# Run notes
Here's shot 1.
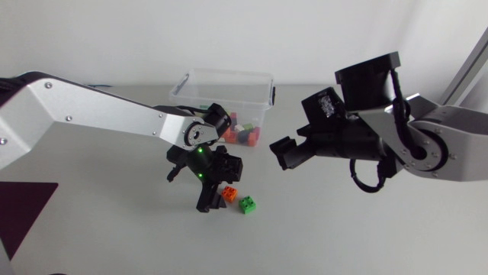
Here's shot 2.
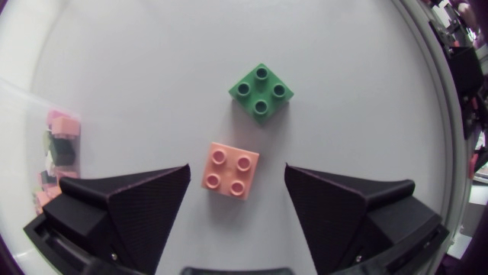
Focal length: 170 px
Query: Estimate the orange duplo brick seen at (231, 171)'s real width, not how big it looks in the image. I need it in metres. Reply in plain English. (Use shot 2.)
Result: The breadth of the orange duplo brick seen at (231, 171) is about 0.030 m.
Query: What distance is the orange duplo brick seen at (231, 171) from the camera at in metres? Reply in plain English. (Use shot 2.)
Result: The camera is separated from the orange duplo brick seen at (231, 171) by 0.104 m.
